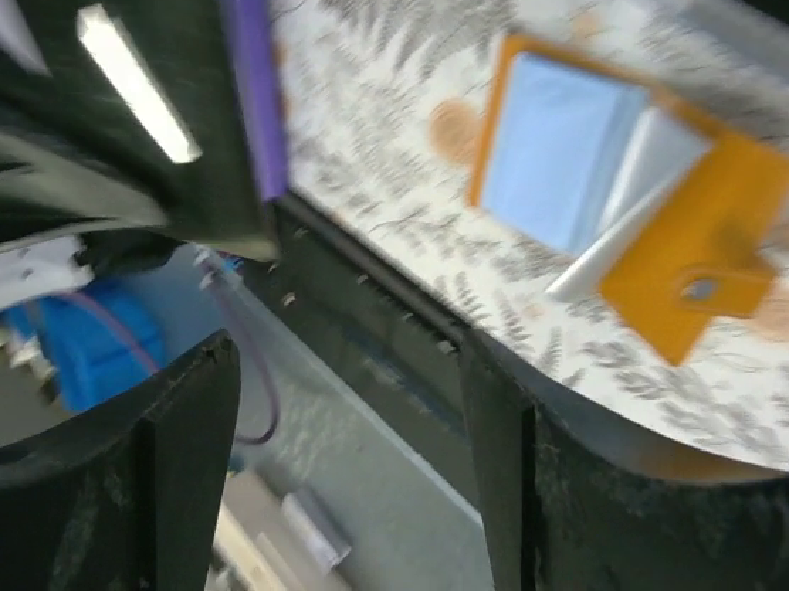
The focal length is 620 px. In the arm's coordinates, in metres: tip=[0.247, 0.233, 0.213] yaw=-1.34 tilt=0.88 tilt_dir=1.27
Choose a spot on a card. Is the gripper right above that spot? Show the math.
Card: pixel (134, 77)
Going straight down, the gripper lands at: (667, 161)
Offset right in the picture: about -0.048 m
Offset up in the picture: about 0.058 m
Picture right, in the arm's axes = (cos(yaw), sin(yaw)) = (cos(-1.34), sin(-1.34)) = (0.229, -0.973)
Picture up, in the arm's axes = (-sin(yaw), cos(yaw)) = (0.973, 0.229)
Move = offset right * picture right + offset up * picture up = -0.048 * (0.229, -0.973) + 0.058 * (0.973, 0.229) = (0.045, 0.060) m
Target = tip + move = (0.247, 0.233) + (0.045, 0.060) = (0.292, 0.293) m
Distance to move = sqrt(0.045^2 + 0.060^2) = 0.075 m
Lined up (within 0.02 m)? 0.075 >= 0.02, so no
